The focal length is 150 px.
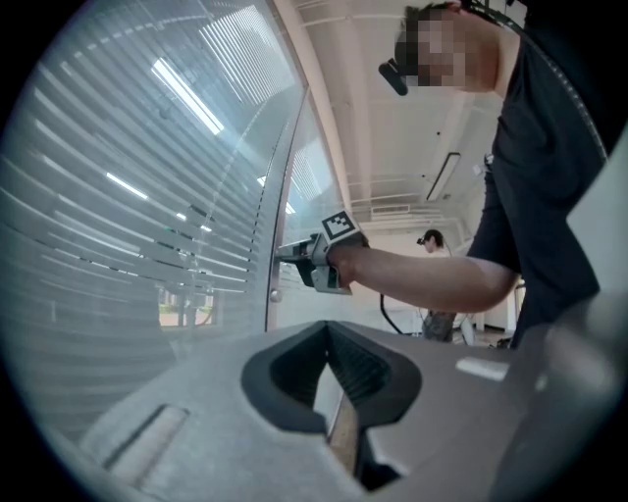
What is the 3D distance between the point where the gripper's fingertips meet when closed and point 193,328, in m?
0.21

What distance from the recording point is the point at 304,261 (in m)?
0.33

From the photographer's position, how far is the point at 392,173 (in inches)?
108.47

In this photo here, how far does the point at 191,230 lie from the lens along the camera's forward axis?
18.2cm

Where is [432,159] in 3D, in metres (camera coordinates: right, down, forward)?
(2.256, -1.759, 2.215)

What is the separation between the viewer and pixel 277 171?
0.40m

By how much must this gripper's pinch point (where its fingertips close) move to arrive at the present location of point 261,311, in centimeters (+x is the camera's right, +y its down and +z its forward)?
(-12.9, 8.3, 18.7)

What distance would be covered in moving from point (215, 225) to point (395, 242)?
4135 millimetres

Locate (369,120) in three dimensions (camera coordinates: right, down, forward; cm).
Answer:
(79.9, -197.9, 178.3)

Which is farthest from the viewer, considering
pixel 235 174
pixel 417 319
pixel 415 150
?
pixel 417 319

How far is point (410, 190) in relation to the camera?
311.9cm

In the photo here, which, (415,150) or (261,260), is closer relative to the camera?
(261,260)

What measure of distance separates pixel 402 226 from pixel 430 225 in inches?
33.60

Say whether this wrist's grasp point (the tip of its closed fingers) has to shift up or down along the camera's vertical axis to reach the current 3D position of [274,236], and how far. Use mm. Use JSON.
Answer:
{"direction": "up", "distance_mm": 83}

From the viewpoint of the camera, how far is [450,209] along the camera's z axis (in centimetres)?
297.1

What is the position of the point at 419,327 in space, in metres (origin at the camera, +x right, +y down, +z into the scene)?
(2.354, 1.838, 2.780)

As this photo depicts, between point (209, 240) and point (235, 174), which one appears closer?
point (209, 240)

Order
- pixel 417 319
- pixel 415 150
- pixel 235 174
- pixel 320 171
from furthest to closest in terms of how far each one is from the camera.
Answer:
pixel 417 319 → pixel 415 150 → pixel 320 171 → pixel 235 174

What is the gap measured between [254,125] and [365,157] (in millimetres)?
2787

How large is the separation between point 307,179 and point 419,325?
12.604ft

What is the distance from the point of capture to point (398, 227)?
3.49 m

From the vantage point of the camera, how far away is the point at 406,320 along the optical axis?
2946 millimetres

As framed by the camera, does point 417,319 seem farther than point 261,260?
Yes

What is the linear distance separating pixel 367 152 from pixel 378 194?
1304mm

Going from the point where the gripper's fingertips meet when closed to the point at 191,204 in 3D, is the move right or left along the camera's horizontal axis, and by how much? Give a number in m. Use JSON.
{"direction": "left", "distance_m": 0.199}

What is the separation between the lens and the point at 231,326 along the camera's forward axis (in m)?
0.23
